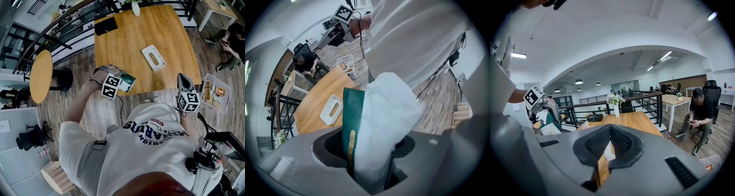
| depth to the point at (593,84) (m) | 7.13 |
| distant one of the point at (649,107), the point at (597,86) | point at (597,86) |
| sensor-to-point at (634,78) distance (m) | 6.14 |
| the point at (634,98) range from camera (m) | 1.20 |
